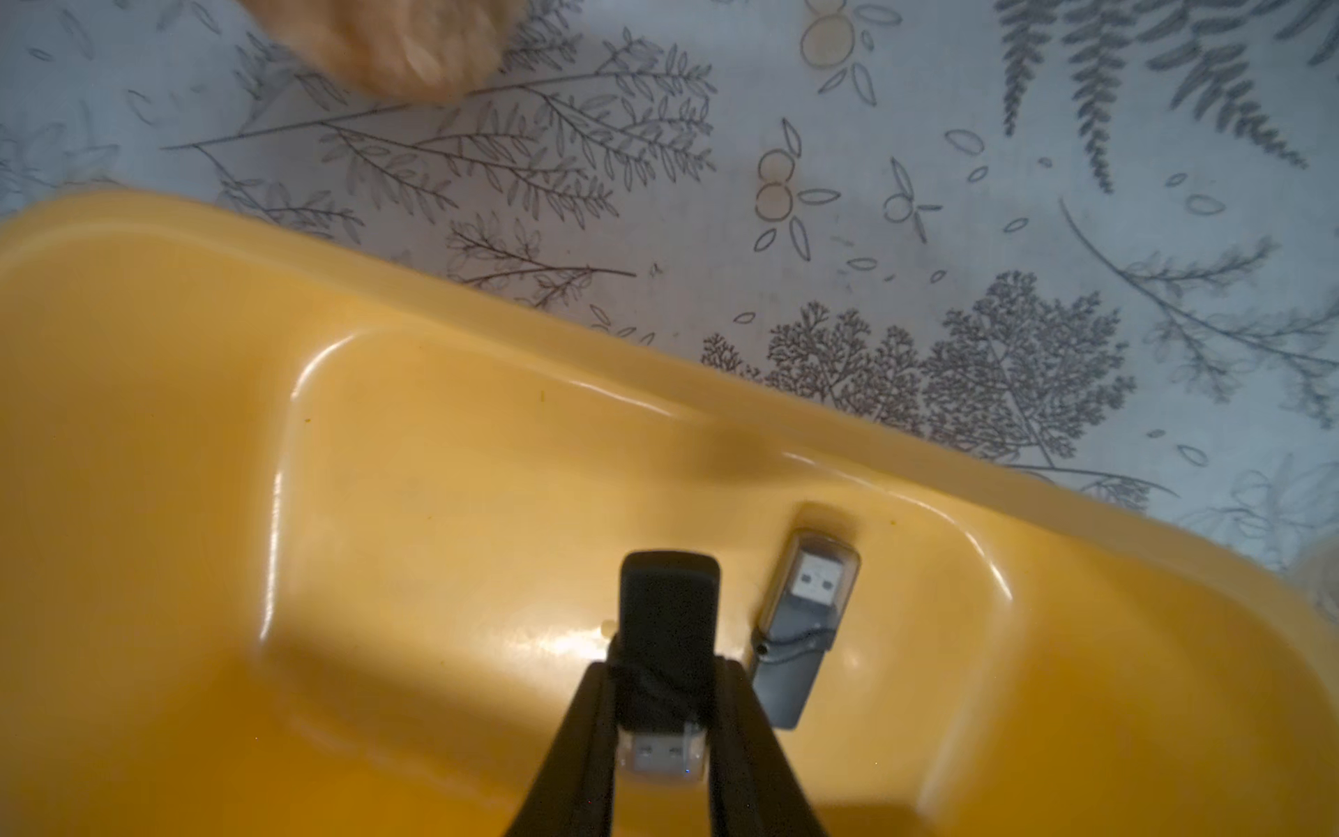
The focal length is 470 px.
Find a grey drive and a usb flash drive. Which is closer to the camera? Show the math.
Grey drive: pixel (797, 637), depth ≈ 12.8 cm
Usb flash drive: pixel (663, 757), depth ≈ 8.3 cm
Compare the depths: 8.3 < 12.8
Closer to the camera: usb flash drive
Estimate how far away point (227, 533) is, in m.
0.137
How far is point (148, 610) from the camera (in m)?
0.123
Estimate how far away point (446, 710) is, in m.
0.151
